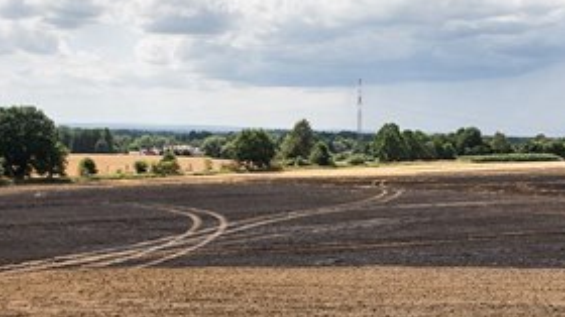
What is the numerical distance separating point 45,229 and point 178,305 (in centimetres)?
1738

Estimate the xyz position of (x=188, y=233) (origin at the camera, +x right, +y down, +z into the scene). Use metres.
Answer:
(-4.00, 3.21, 32.96)

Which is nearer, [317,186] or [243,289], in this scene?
[243,289]

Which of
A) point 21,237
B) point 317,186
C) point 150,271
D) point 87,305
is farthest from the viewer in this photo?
point 317,186

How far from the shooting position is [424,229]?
3329cm

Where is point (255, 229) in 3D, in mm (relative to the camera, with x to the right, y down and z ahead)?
(-1184, 3159, 34087)

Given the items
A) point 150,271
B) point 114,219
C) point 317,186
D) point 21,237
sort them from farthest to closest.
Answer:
point 317,186, point 114,219, point 21,237, point 150,271

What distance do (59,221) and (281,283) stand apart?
19133 millimetres

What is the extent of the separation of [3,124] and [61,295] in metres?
56.2

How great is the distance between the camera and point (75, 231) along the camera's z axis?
33268 mm

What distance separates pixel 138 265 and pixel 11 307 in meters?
6.62

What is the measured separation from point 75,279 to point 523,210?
26697mm

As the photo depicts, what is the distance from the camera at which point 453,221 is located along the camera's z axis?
36.2m

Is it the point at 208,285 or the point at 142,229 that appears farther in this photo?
the point at 142,229

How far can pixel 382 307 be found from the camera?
58.7 feet

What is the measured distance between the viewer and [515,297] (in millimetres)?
18993

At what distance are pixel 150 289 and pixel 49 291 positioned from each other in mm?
2580

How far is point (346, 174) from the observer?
79350mm

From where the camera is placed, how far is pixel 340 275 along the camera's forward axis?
22220 mm

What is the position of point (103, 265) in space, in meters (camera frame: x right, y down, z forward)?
(-5.67, 3.42, 24.67)

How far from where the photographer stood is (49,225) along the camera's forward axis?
35400 mm

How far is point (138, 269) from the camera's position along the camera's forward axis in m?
23.9

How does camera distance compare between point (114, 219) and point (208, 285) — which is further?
point (114, 219)
